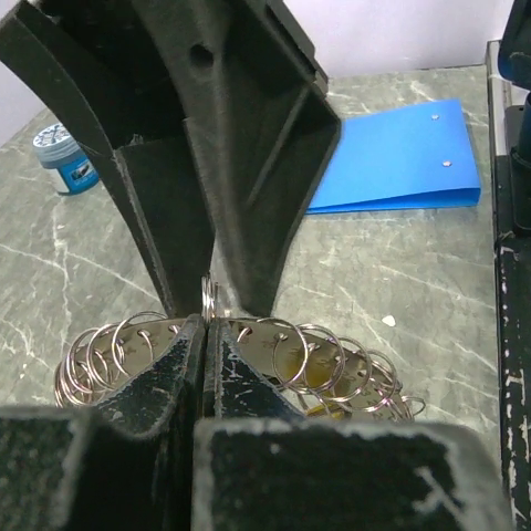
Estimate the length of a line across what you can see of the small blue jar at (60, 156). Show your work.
Real size: about 8.8 cm
Edge pixels: (43, 129), (82, 191)
Size in pixels = sqrt((82 - 43)^2 + (191 - 129)^2) = 73 px
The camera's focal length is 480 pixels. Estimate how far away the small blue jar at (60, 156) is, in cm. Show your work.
Distance = focal length * real size / size in pixels = 480 * 8.8 / 73 = 57.9 cm
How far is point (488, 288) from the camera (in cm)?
35.9
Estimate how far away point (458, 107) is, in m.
0.504
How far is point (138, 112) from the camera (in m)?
0.176
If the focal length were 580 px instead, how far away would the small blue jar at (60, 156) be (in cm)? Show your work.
Distance = focal length * real size / size in pixels = 580 * 8.8 / 73 = 69.9 cm
